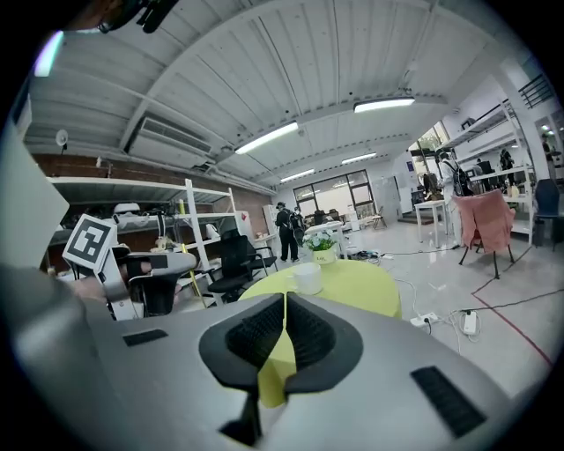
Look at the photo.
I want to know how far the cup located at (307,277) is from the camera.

45 cm.

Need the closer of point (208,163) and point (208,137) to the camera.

Point (208,137).

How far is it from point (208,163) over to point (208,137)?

57 cm.

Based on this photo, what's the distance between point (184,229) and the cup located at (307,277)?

263 cm.

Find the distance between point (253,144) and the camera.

226 cm.

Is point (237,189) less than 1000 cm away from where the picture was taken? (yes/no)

Yes.

